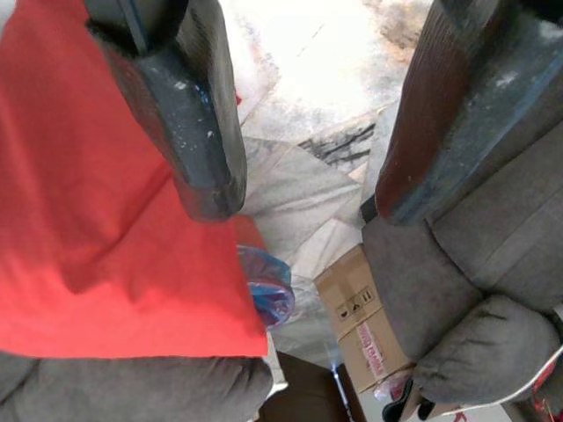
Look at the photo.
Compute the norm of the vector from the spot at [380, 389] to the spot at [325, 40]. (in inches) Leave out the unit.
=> 36.9
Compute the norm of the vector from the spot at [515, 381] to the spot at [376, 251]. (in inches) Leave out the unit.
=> 17.0
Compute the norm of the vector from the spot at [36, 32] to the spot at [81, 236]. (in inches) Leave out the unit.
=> 11.6
